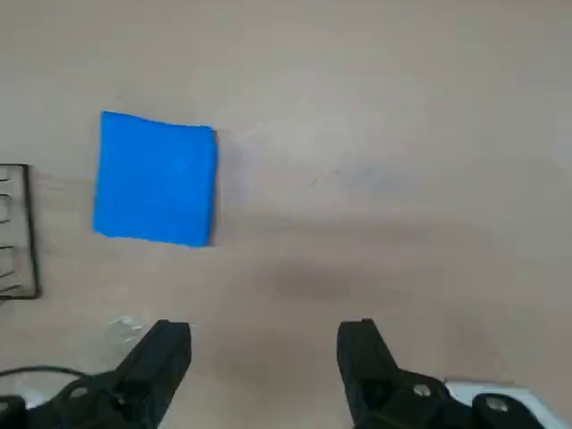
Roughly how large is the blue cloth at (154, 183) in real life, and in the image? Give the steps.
True size ≈ 17.8 cm
Opposite edges: (148, 239), (161, 122)
Size in the image = √((161 - 148)² + (239 - 122)²) = 118 px
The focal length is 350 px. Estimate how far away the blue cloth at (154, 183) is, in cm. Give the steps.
Distance = focal length · true size / size in the image = 350 · 17.8 / 118 = 52.8 cm
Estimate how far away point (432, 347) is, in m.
0.561
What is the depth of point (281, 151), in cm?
53.3
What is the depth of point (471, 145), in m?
0.516
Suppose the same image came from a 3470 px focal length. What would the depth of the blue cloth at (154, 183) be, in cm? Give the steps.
Distance = focal length · true size / size in the image = 3470 · 17.8 / 118 = 523.4 cm
